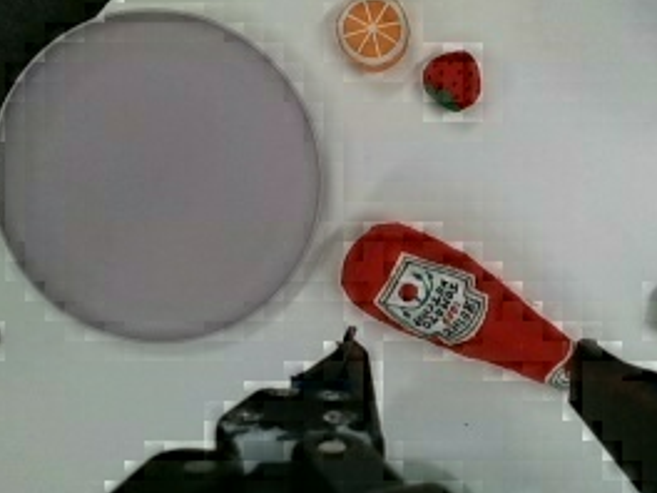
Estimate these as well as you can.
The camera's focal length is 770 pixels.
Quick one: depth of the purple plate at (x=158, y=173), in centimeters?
56.2 centimeters

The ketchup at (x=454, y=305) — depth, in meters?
0.540 meters

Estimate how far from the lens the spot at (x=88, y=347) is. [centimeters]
56.9 centimeters

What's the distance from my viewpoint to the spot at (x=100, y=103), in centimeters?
54.4 centimeters

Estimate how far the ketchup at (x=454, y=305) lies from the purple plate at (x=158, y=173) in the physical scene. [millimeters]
235 millimeters

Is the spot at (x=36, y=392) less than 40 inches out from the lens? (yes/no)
yes

